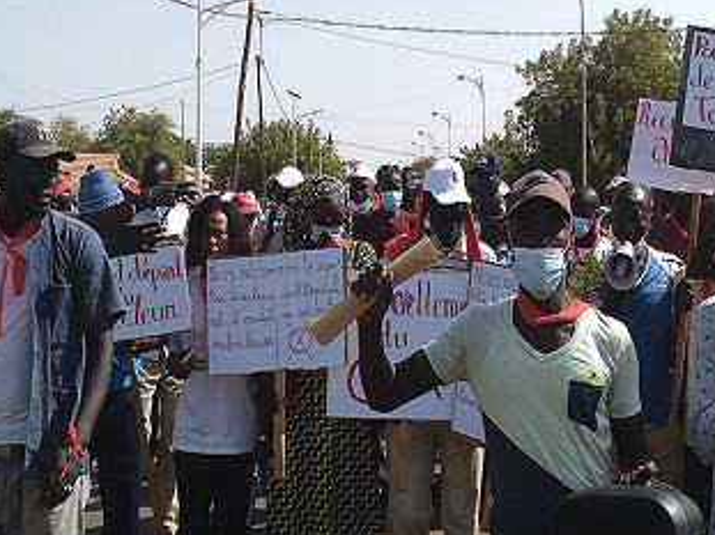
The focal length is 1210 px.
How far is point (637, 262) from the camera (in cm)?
504

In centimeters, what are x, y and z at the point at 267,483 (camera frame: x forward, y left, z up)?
(586, 43, -105)

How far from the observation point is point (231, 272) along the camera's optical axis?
230 inches

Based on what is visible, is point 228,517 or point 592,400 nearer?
point 592,400

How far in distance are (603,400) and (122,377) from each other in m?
3.23

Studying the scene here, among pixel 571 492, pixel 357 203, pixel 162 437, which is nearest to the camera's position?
pixel 571 492

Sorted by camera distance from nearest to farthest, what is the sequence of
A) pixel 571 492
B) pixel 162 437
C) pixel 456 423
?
pixel 571 492 → pixel 456 423 → pixel 162 437

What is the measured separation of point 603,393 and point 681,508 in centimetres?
56

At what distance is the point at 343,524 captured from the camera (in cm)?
560

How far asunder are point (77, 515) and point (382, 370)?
1.44 metres

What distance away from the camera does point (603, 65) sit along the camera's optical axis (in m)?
42.3

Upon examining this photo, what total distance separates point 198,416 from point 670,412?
7.34 ft

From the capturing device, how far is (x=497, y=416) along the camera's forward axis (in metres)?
3.37

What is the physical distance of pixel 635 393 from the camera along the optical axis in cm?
343

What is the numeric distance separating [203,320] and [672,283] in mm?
2304

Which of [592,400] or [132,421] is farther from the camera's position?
[132,421]

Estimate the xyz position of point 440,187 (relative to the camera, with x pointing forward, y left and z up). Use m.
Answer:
(4.88, -0.33, 0.32)

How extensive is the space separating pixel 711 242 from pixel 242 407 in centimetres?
244

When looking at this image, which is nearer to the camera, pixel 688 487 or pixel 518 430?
pixel 518 430

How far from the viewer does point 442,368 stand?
11.5 ft

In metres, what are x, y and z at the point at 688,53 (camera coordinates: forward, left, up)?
(5.10, -1.41, 0.91)

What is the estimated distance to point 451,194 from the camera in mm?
4803

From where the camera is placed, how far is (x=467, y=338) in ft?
11.5
